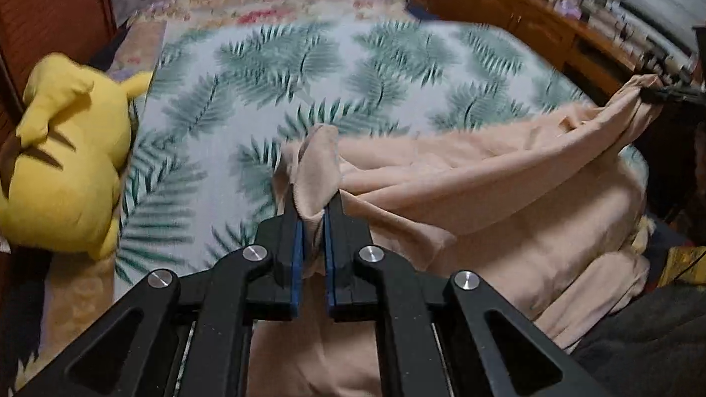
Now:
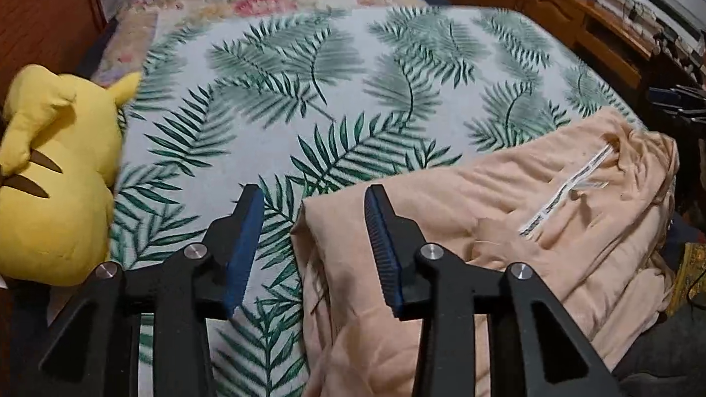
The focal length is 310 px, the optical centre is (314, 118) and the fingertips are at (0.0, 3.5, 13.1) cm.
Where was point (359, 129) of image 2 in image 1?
[334, 112]
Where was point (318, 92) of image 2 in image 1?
[303, 85]
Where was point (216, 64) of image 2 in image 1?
[222, 61]
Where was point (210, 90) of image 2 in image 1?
[215, 80]
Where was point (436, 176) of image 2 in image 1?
[394, 141]
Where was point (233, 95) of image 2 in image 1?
[234, 84]
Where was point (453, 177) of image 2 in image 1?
[409, 142]
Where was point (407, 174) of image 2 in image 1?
[368, 139]
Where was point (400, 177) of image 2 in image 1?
[362, 140]
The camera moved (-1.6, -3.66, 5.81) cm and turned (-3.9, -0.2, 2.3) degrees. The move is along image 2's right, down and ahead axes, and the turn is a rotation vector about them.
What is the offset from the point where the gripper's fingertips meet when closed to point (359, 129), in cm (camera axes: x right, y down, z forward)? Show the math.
In image 1: (334, 112)
Lens distortion: small
With the camera's turn undone = (334, 112) rotated by (3.9, 0.2, -2.3) degrees = (334, 90)
Parallax in y = 90 - 129 = -39 px
Pixels from centre = 90 - 118 = -28 px
Depth = (focal length * move down - pixels from centre * move ahead) / parallax = (310 * (-3.66) - (-28) * 5.81) / (-39) = (-1134.6 - (-162.68)) / (-39) = -971.92 / (-39) = 24.9 cm
Right of the camera = (x - centre x) * depth / focal length = (359 - 314) * 24.9 / 310 = 3.6 cm
Down from the camera = (y - centre y) * depth / focal length = (129 - 118) * 24.9 / 310 = 0.9 cm
From the fingertips = (right, down, depth) - fingertips = (3.6, 0.9, 24.9) - (0.0, 3.5, 13.1) = (3.6, -2.6, 11.8) cm
Between the fingers? no
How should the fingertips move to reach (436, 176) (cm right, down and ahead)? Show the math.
In image 1: (394, 141)
Lens distortion: small
With the camera's turn undone = (394, 141) rotated by (3.9, 0.2, -2.3) degrees = (395, 117)
Parallax in y = 117 - 176 = -59 px
Pixels from centre = 117 - 118 = -1 px
Depth = (focal length * move down - pixels from centre * move ahead) / parallax = (310 * (-3.66) - (-1) * 5.81) / (-59) = (-1134.6 - (-5.81)) / (-59) = -1128.79 / (-59) = 19.1 cm
Right of the camera ~ 8.1 cm
Down from the camera ~ 3.8 cm
From the fingertips = (right, down, depth) - fingertips = (8.1, 3.8, 19.1) - (0.0, 3.5, 13.1) = (8.1, 0.3, 6.0) cm
Between the fingers? no
